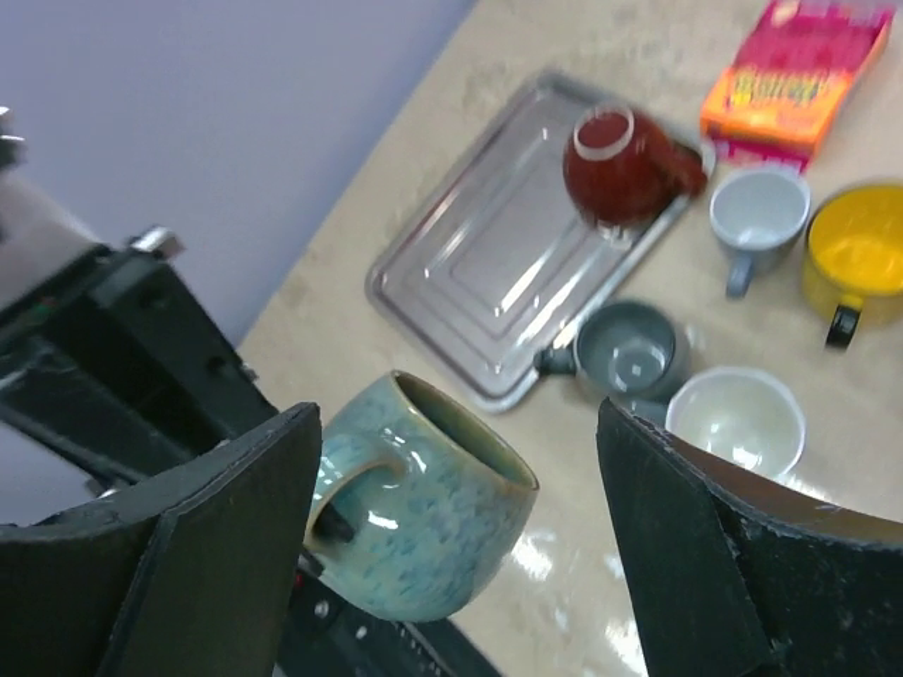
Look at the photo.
Prompt: To keep a napkin apart from the yellow mug, which side of the photo, left or right, should it be placed on?
Response: left

Prompt: In standard image coordinates, where y grows downward, which of the white cup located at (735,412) or the yellow mug has the smaller y value?
Response: the yellow mug

Prompt: From the camera's view, which way, right or left, would the gripper need to slide to meet the yellow mug?
Response: right

Prompt: If you had to point to where the white cup is, would you point left or right of centre?
Response: right

